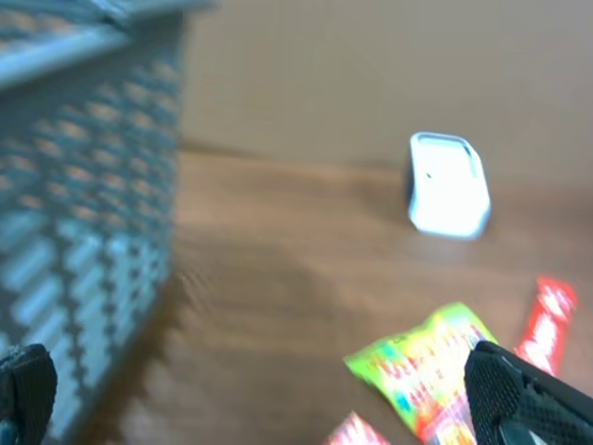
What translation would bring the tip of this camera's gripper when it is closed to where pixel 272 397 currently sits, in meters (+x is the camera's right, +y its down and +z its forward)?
(-0.012, 0.112, 0.238)

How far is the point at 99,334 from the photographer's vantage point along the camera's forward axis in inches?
10.35

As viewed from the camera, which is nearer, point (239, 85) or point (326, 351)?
point (326, 351)

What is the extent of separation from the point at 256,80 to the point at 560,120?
473 mm

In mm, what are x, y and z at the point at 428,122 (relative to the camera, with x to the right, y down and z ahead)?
(205, -157, 650)

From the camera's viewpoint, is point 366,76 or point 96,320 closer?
point 96,320

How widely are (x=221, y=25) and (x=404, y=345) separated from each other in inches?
18.74

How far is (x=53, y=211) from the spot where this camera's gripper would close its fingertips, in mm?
141

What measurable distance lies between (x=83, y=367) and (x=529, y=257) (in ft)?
1.736

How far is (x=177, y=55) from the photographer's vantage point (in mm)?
257

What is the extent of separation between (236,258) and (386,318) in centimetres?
17.8

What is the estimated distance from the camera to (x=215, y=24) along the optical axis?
0.556 m

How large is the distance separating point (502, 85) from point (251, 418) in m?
0.577

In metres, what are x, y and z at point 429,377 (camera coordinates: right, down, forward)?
(0.110, 0.129, 0.343)

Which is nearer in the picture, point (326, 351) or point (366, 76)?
point (326, 351)

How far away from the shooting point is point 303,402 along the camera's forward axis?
33.3cm

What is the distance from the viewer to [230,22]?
55.6 cm

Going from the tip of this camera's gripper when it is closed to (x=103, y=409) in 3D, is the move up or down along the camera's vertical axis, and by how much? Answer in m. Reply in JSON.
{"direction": "down", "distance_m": 0.112}

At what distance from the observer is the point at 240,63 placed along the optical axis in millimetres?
590

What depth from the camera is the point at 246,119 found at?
641 mm

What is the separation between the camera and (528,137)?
0.666 m

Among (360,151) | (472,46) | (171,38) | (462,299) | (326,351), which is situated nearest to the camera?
(171,38)

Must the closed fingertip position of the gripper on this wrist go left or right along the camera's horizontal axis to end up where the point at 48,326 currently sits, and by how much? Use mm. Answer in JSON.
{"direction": "left", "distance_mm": 122}

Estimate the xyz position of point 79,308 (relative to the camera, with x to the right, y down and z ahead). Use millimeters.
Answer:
(-130, 51, 229)

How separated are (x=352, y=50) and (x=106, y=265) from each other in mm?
477

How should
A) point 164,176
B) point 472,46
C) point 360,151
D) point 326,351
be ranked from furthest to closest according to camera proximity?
1. point 360,151
2. point 472,46
3. point 326,351
4. point 164,176

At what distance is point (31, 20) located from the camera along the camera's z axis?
312 millimetres
